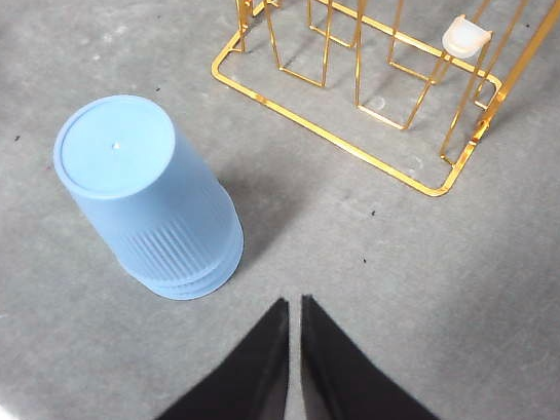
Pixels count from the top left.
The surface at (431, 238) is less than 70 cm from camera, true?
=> yes
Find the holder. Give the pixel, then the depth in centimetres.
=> (387, 71), 40.8 cm
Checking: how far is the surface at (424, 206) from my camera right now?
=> 35.7 cm, roughly.
